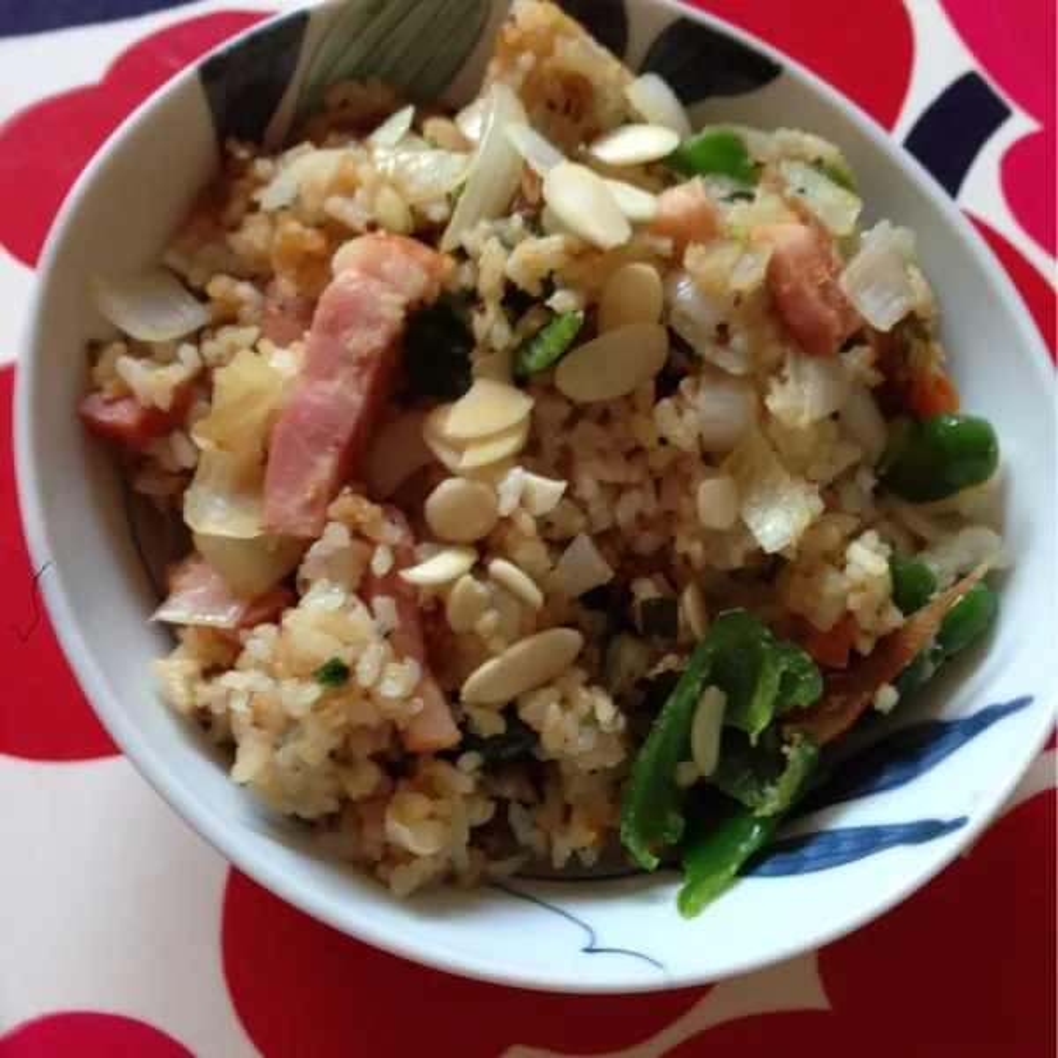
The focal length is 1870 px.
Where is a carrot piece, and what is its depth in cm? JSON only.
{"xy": [879, 665], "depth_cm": 28.2}
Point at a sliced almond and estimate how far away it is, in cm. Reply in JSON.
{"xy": [522, 667], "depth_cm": 26.3}
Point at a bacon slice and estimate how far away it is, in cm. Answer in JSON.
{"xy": [344, 378], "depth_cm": 26.2}
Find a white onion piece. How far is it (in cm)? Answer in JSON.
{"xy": [489, 168], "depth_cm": 27.3}
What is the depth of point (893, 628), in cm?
27.8
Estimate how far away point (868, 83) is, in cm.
35.3
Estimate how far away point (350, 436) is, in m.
0.26
